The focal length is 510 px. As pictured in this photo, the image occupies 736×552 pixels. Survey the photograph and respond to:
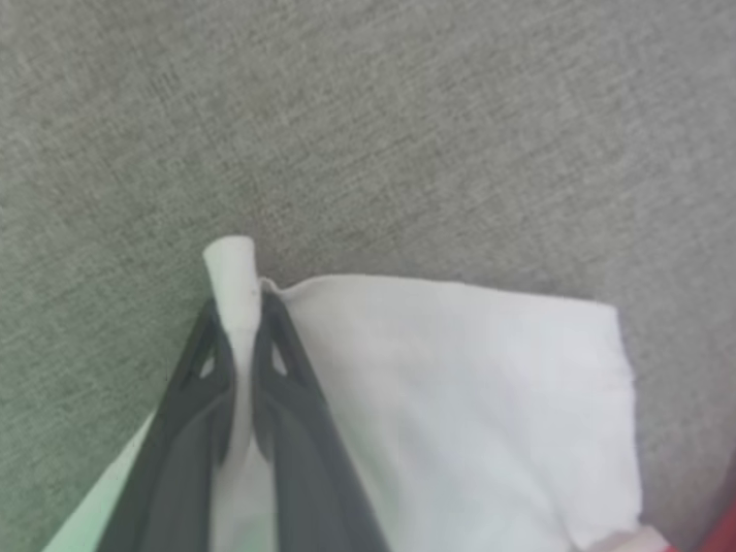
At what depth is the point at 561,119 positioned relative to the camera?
99mm

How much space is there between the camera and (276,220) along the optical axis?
0.087 m

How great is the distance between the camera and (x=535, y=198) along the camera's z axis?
10.1 cm

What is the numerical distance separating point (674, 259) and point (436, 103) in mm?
59

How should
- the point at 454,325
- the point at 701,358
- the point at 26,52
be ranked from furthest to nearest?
the point at 701,358
the point at 454,325
the point at 26,52

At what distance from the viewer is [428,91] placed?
91mm

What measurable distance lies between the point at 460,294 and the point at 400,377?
19 millimetres

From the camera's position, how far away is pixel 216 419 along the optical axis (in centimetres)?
7.2

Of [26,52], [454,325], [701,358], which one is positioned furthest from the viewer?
[701,358]

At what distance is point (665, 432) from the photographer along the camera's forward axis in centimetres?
12.3

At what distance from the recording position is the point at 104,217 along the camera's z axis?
79mm

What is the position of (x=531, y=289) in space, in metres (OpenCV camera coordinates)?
(0.030, 0.002, 0.105)

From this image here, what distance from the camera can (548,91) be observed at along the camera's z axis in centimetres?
9.7

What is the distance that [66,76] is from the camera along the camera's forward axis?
0.073 meters

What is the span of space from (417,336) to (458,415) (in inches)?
0.71

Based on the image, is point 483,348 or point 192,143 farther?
point 483,348

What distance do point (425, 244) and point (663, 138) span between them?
0.164 ft

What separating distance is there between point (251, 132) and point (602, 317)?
77 mm

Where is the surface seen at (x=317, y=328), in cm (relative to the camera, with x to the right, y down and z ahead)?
(-1.0, 1.0, 9.5)

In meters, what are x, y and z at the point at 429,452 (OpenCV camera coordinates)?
(0.012, 0.034, 0.103)

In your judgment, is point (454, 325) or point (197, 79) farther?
point (454, 325)

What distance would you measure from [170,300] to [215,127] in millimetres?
31
